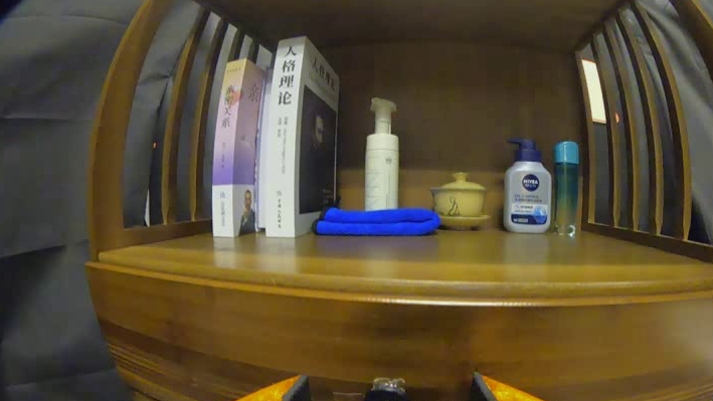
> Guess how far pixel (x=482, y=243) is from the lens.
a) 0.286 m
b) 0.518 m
a
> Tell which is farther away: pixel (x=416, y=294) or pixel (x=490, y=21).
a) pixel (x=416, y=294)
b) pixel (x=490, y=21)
b
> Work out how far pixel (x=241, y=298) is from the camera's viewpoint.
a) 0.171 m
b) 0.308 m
a
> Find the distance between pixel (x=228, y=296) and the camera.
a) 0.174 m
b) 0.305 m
a
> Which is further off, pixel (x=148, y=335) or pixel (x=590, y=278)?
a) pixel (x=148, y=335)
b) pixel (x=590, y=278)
a
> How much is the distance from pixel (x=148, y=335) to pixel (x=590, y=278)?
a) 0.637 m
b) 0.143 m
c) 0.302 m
c
